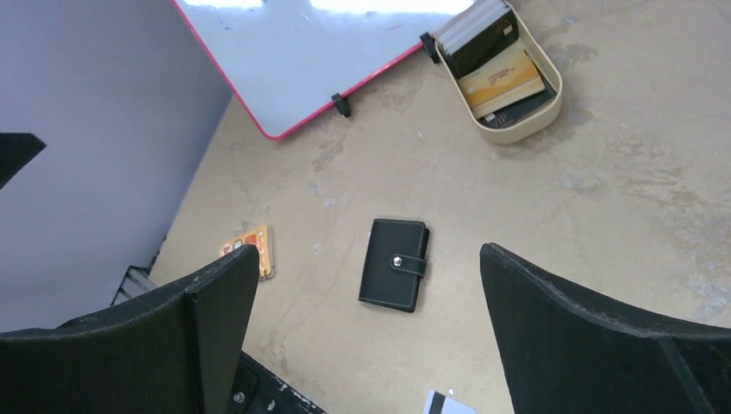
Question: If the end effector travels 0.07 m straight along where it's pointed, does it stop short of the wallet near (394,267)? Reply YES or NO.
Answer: YES

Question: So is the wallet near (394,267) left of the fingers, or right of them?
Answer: right

